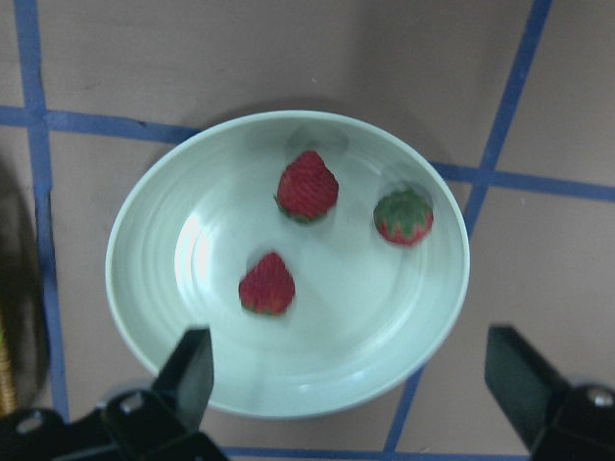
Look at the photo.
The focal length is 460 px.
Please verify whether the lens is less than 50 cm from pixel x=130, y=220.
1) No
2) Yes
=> 2
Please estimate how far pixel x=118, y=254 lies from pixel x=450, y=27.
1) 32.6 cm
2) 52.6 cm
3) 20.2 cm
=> 3
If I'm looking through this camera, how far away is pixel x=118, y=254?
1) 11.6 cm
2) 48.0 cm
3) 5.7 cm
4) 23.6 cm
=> 4
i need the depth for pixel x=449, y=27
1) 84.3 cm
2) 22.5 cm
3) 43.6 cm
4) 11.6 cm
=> 2
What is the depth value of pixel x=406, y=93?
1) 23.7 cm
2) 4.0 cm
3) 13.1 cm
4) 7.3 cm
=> 1
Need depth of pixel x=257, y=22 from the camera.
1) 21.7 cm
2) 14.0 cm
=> 1
